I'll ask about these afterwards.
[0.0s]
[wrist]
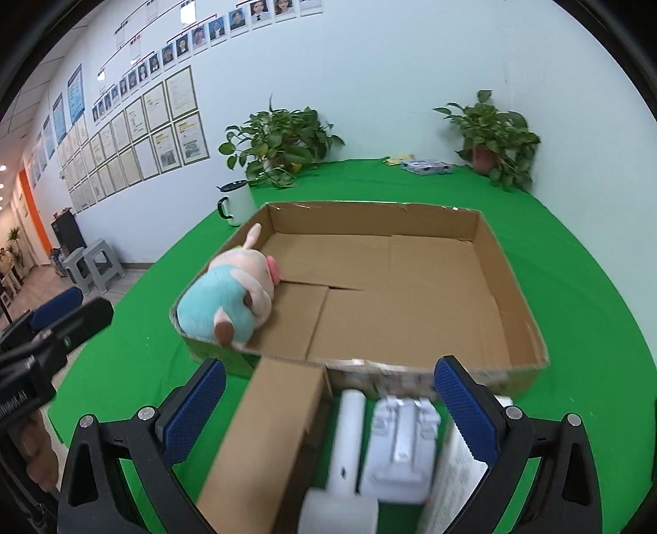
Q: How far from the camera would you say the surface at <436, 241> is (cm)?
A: Roughly 47.8 cm.
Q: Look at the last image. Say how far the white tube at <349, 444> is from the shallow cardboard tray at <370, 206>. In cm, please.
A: Roughly 42.5 cm.
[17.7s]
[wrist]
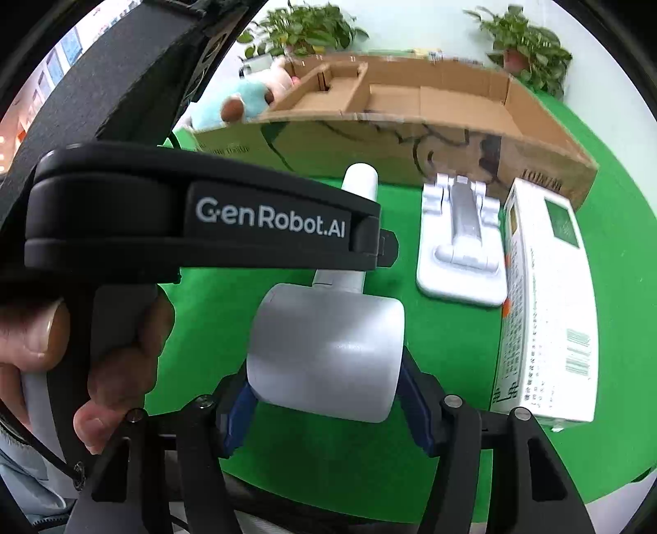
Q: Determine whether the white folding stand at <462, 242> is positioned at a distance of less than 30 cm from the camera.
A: Yes.
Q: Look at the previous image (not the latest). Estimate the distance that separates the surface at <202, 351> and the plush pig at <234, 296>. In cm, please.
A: Roughly 7.9 cm.
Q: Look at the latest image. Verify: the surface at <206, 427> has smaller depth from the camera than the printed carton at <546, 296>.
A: Yes.
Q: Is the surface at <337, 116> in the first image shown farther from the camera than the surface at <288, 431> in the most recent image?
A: Yes.
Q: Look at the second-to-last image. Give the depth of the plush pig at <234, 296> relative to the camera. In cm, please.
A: Roughly 27.9 cm.
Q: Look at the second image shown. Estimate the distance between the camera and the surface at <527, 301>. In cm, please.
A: Roughly 11.1 cm.
